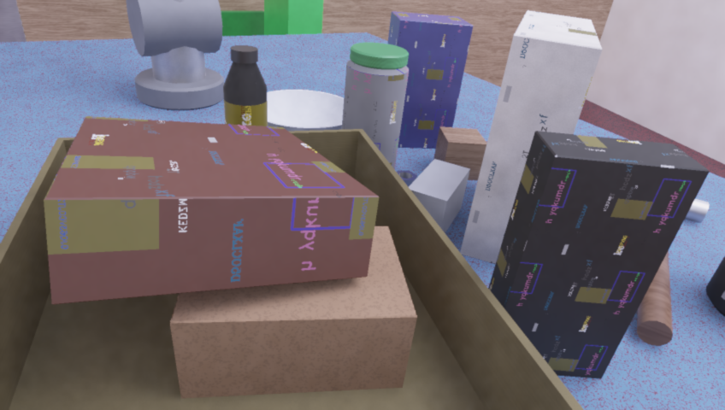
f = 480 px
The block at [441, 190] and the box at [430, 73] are 23 centimeters apart.
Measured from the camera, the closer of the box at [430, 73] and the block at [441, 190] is the block.
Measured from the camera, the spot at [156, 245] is 24 centimeters away.
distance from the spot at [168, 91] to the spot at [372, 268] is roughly 53 centimeters
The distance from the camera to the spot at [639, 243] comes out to 29 centimeters.
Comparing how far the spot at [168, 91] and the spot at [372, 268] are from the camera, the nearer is the spot at [372, 268].
